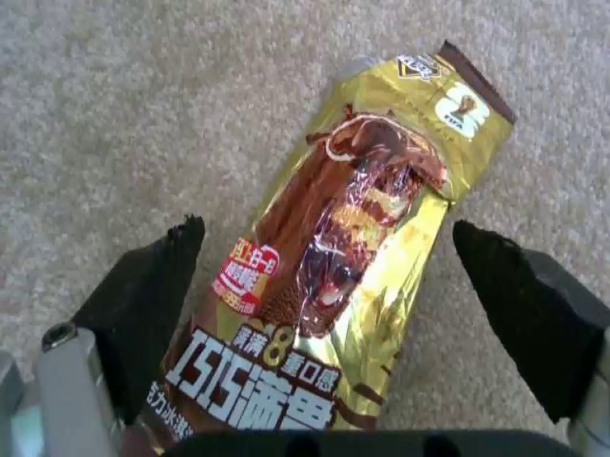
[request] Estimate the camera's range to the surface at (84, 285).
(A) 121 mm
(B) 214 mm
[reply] (A) 121 mm
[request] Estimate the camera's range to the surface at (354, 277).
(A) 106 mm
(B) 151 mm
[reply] (A) 106 mm
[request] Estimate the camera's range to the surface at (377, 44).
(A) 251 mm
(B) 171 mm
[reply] (B) 171 mm
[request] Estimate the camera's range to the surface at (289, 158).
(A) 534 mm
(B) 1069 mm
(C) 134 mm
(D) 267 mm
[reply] (C) 134 mm
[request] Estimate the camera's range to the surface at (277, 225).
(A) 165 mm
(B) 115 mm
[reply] (B) 115 mm
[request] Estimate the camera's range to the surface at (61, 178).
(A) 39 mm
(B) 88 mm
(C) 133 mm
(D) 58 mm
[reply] (C) 133 mm
